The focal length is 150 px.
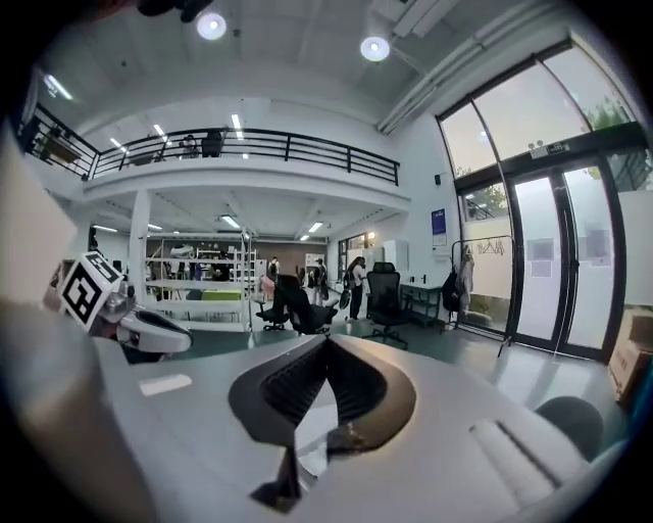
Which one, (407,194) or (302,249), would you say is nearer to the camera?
(407,194)

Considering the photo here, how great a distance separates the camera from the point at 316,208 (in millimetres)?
3438

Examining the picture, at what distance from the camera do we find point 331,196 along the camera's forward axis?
99.45 inches

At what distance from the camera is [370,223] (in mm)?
4281

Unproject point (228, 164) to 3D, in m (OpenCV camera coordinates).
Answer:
(-1.521, -1.409, 1.859)

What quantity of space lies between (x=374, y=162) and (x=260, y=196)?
8.490ft

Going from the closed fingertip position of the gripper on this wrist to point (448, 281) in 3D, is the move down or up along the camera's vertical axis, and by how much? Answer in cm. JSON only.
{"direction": "down", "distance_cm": 30.5}

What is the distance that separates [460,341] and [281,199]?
421.6 centimetres

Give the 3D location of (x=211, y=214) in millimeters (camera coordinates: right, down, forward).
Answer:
(-3298, -1250, 3619)

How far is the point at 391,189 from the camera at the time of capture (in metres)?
2.77

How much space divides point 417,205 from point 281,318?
336.0 cm

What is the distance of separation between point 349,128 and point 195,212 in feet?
15.02

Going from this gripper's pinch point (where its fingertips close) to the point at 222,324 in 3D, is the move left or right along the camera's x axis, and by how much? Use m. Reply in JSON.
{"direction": "left", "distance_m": 1.902}

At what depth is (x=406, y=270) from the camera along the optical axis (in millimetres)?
3042

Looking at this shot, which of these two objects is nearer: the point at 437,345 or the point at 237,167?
the point at 437,345

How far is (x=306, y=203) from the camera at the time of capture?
353.8 centimetres

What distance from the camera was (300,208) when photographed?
382.9 centimetres

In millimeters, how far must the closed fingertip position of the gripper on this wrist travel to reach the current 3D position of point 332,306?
1800

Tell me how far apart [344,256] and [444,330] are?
3.78m

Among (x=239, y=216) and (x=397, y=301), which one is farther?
(x=239, y=216)

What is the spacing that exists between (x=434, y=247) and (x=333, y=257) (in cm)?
347.8

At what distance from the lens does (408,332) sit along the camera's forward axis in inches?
85.81

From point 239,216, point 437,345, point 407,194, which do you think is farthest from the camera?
point 239,216

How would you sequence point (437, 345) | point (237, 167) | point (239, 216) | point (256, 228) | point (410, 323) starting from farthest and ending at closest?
point (256, 228)
point (239, 216)
point (410, 323)
point (237, 167)
point (437, 345)

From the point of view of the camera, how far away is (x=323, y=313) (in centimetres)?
191.6

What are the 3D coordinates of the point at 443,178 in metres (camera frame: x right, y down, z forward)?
(2.018, -1.416, 2.160)

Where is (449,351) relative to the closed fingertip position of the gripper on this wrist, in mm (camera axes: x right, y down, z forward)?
(1515, 1118, 1346)
